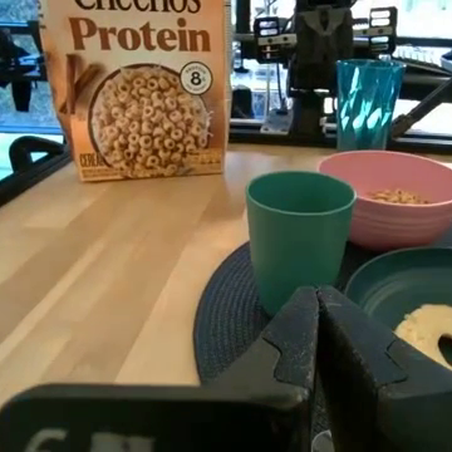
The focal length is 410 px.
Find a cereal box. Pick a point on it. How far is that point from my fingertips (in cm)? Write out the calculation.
Where the fingertips would meet: at (312, 301), depth ≈ 11.0 cm
Cereal box: at (136, 50), depth ≈ 50.3 cm
Ahead = object depth - fingertip depth = 50.3 - 11.0 = 39.3 cm
Right of the fingertips ≈ -18.3 cm
Down from the fingertips ≈ -24.3 cm
Total distance = √(ahead² + right² + down²) = √(39.3² + (-18.3)² + (-24.3)²) = 49.7 cm
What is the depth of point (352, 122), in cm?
61.0
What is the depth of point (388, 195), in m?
0.448
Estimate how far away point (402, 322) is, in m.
0.305
